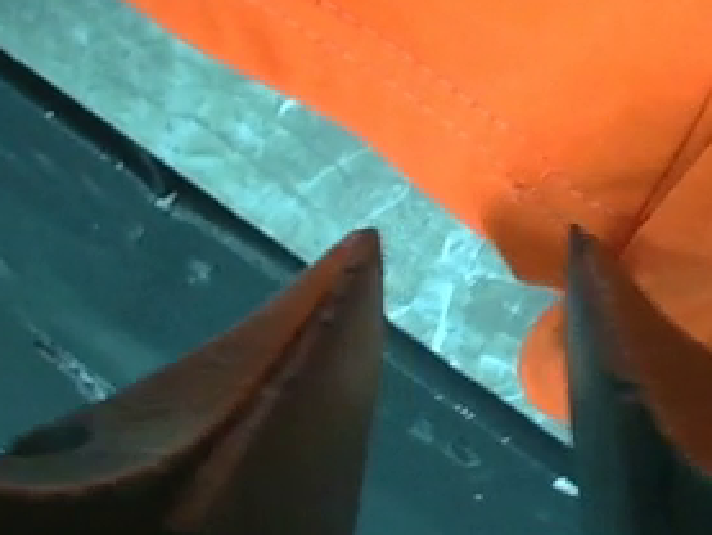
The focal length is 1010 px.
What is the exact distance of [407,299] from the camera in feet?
0.679

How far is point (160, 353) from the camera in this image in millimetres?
251

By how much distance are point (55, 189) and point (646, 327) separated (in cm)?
17.3

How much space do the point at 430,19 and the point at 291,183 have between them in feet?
0.191

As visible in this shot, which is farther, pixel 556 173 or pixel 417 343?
pixel 417 343

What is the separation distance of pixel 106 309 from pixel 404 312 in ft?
0.265

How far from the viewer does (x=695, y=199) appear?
0.145 metres

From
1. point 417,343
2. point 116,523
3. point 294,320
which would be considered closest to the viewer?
point 116,523

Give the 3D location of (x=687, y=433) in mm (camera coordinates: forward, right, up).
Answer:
(74, 25, -12)

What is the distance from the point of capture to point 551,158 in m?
0.159

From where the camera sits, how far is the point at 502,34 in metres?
0.153

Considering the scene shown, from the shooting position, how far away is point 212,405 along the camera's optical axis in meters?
0.087

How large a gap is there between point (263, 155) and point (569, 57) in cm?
7.7

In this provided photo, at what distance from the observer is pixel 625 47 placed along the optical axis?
0.143 meters

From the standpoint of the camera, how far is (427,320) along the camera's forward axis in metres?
0.207

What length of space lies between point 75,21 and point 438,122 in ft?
0.294

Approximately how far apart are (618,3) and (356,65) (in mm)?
50

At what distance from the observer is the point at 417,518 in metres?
0.236

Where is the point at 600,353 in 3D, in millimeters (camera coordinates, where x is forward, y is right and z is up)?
(98, 24, -8)

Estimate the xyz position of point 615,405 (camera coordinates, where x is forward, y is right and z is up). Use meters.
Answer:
(0.086, 0.022, -0.012)

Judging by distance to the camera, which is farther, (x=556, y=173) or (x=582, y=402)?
(x=556, y=173)

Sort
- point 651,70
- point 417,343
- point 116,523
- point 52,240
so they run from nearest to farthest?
point 116,523 → point 651,70 → point 417,343 → point 52,240

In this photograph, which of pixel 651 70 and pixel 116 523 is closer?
pixel 116 523
